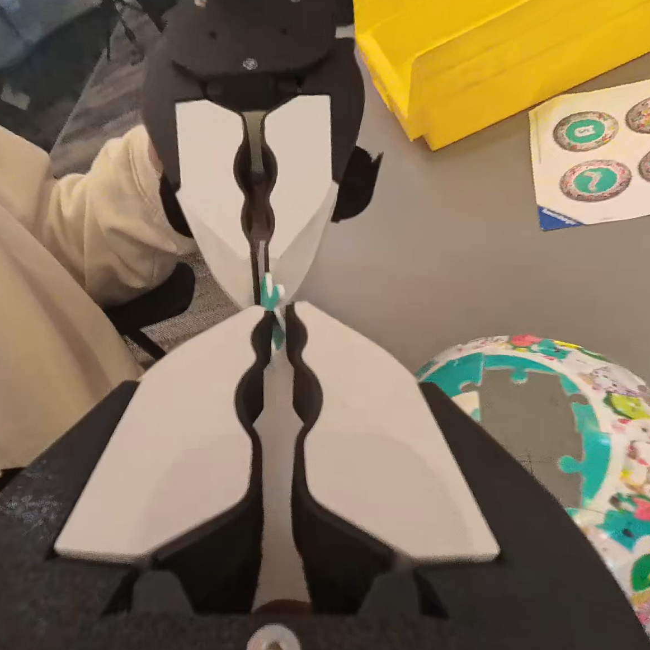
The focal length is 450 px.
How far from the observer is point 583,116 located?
418mm

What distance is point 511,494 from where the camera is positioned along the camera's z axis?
2.92 inches

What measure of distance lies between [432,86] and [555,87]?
12.1 centimetres

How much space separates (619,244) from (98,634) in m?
0.383

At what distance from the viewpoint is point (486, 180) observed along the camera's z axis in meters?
0.420

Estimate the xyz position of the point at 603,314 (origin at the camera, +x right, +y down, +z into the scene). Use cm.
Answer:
(17.9, -0.6, 31.7)

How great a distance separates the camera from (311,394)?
9.4 centimetres

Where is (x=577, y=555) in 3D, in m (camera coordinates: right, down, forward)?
(0.035, 0.033, 0.066)

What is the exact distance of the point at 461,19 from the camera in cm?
55.3

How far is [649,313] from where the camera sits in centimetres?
30.8

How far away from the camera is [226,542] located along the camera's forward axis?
0.067m

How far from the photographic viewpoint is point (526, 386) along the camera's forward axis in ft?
0.571

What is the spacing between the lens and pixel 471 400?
17.4 centimetres

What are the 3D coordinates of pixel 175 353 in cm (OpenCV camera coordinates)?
(-3.5, 0.7, 10.0)
